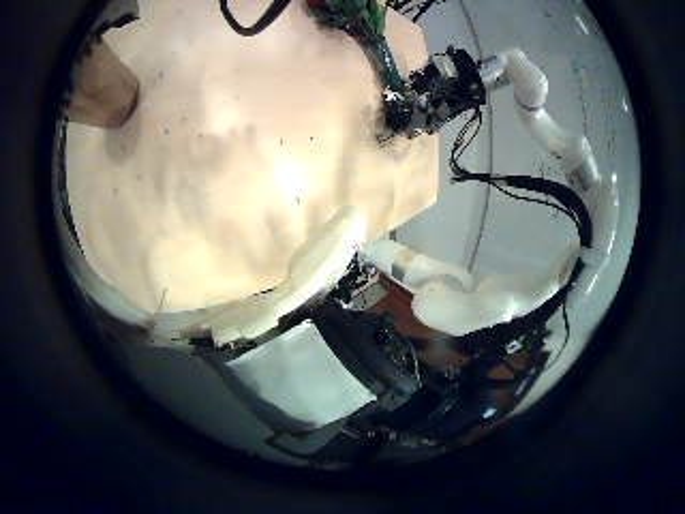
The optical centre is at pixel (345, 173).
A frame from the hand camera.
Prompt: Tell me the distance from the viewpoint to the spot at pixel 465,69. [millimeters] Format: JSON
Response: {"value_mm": 241}

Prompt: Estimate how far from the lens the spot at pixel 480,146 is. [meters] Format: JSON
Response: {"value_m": 0.780}

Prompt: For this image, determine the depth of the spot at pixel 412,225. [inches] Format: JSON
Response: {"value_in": 52.8}

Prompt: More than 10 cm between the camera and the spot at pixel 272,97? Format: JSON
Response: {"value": true}

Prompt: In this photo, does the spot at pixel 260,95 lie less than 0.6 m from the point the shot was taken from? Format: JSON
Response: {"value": true}

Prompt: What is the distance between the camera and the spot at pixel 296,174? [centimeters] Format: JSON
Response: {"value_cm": 29.8}

